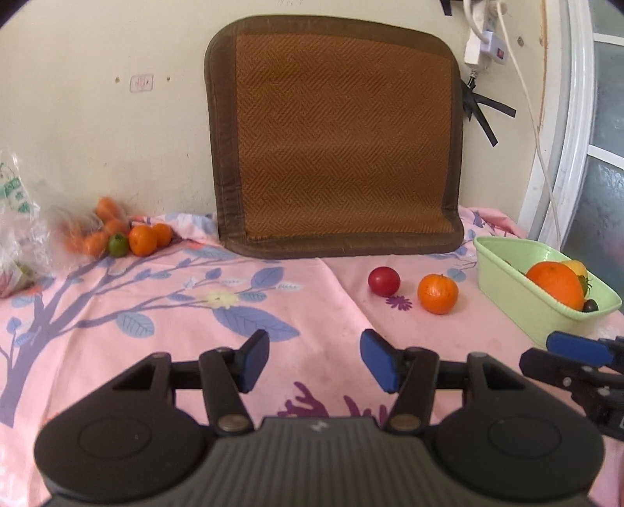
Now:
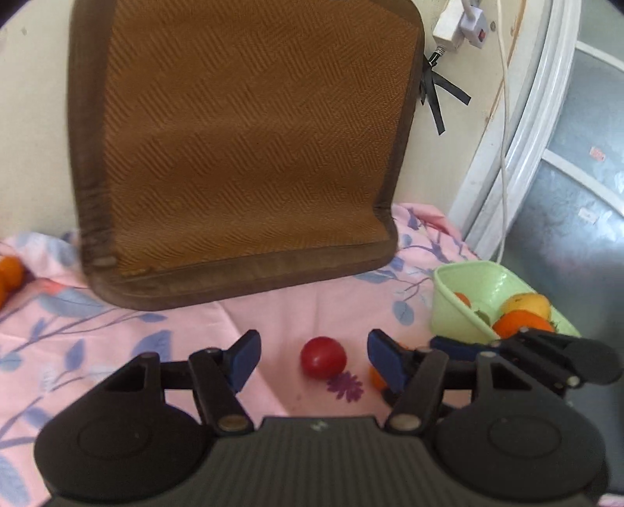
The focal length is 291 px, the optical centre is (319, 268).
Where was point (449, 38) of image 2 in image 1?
[476, 62]
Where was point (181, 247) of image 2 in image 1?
[293, 227]
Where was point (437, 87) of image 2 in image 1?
[481, 105]
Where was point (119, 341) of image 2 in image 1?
[247, 269]
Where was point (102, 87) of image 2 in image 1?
[234, 120]
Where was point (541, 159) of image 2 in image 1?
[587, 155]
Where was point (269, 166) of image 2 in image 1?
[354, 174]
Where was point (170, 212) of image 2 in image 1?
[286, 205]
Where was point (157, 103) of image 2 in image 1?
[273, 131]
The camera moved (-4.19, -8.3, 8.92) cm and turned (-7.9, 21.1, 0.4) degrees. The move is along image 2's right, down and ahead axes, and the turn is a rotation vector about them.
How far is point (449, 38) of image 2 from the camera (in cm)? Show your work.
Match in image 1: (476, 62)
Lens distortion: too large to triangulate
Depth by eye: about 25.1 cm
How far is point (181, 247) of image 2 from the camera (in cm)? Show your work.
Match in image 1: (293, 227)
Lens distortion: too large to triangulate
Depth by eye: about 24.2 cm
